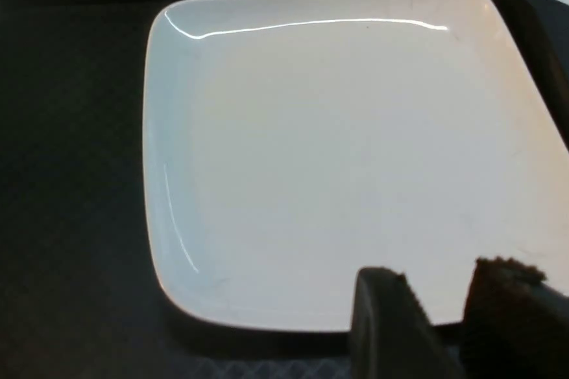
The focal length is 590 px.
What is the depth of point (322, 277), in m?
0.33
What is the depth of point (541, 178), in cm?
35.5
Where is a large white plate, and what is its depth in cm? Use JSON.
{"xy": [342, 152], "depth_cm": 37.5}
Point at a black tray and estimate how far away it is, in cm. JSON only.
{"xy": [17, 185], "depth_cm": 36.9}
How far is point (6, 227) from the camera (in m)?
0.35
